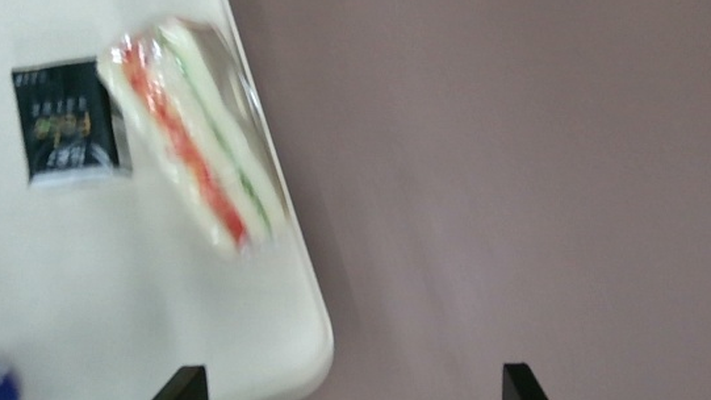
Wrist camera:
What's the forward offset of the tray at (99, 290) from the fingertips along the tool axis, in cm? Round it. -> approximately 17 cm
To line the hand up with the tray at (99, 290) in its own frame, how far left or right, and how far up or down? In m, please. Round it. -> left: 0.18 m, down: 0.03 m
